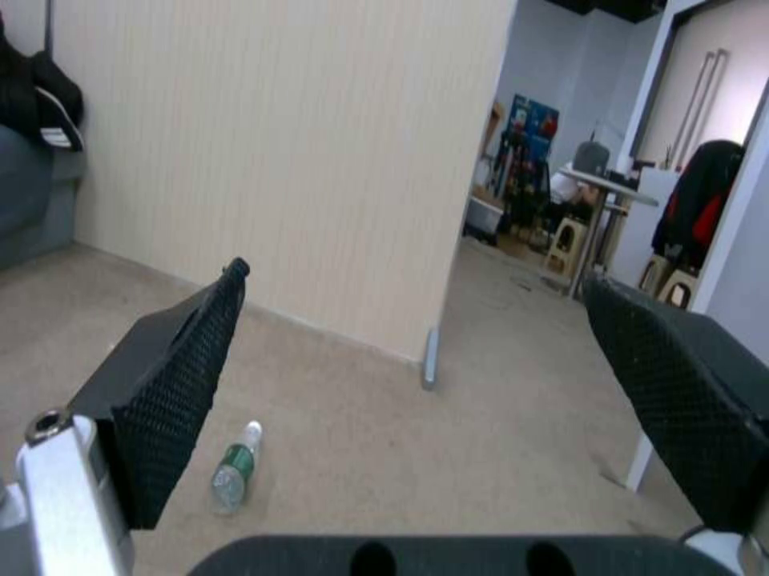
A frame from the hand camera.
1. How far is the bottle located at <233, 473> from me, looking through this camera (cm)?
Looks like 65.6 cm.
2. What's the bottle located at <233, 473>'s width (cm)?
roughly 5.8 cm
